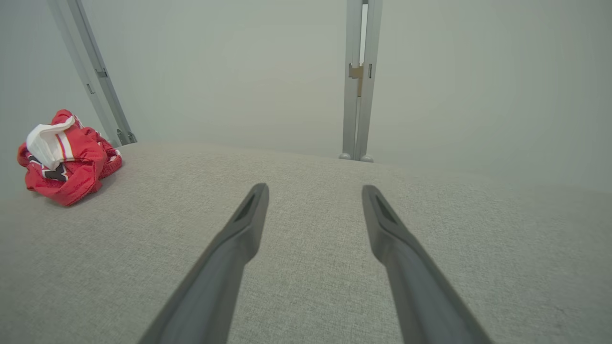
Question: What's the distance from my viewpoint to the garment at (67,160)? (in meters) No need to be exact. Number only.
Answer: 0.36

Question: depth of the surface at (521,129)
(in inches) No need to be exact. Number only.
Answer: 22

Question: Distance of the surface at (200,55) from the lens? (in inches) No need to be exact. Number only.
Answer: 29

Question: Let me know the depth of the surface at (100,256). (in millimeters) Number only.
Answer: 254

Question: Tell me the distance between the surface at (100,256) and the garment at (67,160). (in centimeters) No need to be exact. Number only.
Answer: 21

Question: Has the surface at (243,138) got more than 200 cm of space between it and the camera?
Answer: No.

